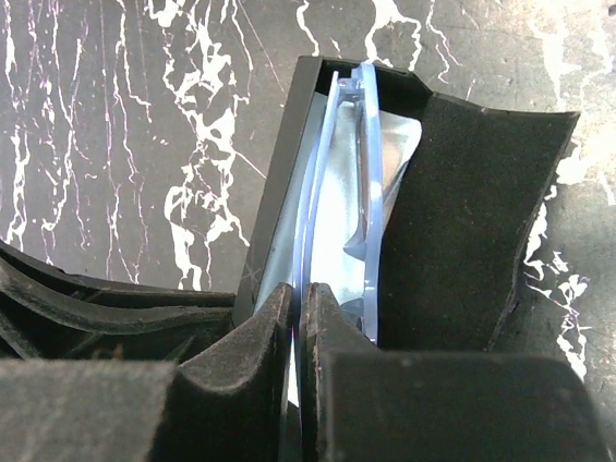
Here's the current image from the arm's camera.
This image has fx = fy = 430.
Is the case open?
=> Yes, the case is open.
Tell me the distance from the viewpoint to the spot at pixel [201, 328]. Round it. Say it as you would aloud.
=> Eighteen centimetres.
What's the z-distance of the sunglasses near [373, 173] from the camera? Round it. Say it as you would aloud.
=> Fourteen centimetres.
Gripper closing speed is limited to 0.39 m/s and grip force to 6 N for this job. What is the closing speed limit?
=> The closing speed limit is 0.39 m/s.
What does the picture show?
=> A gripper reaches toward blue-framed folded eyewear in an open black case on a dark surface with white veins.
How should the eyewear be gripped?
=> Gently, without squeezing the lenses.
